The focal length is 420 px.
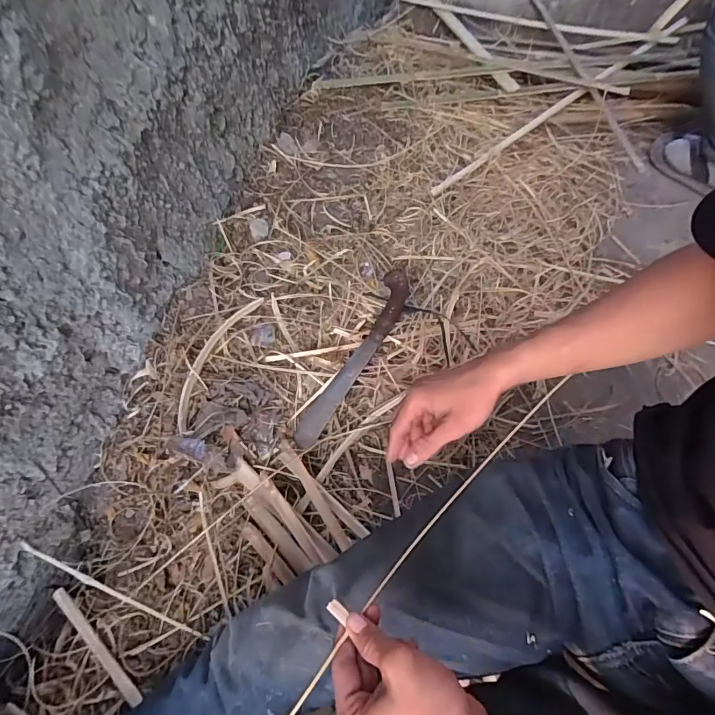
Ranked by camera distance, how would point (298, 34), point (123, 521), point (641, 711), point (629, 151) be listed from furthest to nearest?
point (298, 34), point (629, 151), point (123, 521), point (641, 711)

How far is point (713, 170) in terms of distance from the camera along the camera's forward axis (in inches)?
40.17

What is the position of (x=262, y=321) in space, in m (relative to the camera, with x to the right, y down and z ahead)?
(-0.203, -0.077, 0.900)

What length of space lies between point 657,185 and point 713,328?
0.914m

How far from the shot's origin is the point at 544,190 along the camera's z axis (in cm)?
107.2

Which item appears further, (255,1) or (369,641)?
(255,1)

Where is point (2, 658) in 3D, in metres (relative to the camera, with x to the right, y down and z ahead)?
(-0.567, 0.482, 0.673)

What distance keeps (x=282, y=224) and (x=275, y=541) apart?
74.0cm

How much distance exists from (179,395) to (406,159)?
863 millimetres

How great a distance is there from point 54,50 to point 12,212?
24.6 cm

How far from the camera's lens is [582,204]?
104.7 cm

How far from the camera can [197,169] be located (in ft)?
3.109

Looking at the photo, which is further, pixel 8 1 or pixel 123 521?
pixel 123 521

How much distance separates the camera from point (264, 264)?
3.343 feet

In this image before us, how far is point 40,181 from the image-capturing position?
2.019 ft

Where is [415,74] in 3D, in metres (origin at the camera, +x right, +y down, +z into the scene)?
(0.180, -0.871, 1.296)

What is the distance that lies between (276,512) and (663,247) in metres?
1.023

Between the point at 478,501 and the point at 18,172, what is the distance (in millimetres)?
738

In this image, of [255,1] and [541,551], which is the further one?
[255,1]

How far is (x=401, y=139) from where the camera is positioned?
1.214m

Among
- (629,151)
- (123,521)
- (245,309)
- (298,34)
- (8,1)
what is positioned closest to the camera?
(8,1)

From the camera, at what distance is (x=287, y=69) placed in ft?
4.138

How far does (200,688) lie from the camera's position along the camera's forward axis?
481mm
